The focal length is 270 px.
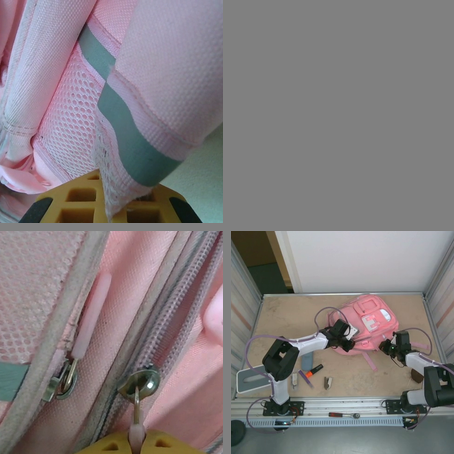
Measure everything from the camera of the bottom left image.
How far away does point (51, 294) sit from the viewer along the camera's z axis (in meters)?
0.078

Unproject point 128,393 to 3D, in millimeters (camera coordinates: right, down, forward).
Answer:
(6, 17, 91)

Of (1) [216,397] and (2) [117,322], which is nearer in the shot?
(2) [117,322]

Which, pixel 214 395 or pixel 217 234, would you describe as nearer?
pixel 217 234

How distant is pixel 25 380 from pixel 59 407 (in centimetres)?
2.6

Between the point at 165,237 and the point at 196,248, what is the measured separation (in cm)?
1.2

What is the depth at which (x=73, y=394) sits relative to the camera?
3.86 inches

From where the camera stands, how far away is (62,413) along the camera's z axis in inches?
3.90

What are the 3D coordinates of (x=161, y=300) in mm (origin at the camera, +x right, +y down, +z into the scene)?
(18, -15, 96)

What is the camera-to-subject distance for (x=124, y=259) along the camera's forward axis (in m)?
0.097

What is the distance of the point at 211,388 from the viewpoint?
12.1 centimetres

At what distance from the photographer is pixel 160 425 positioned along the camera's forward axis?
0.117 m

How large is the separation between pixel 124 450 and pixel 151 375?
2.5 centimetres

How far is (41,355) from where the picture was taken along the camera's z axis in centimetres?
7.8

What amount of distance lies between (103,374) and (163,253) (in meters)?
0.047

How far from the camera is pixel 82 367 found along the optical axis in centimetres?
9.7

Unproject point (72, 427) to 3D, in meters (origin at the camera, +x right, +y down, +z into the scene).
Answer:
(-0.014, 0.031, 0.099)

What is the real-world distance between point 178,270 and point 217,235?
1.9 cm

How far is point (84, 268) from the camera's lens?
0.257 feet

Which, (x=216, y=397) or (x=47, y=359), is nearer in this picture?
(x=47, y=359)

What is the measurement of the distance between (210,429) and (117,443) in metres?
0.054
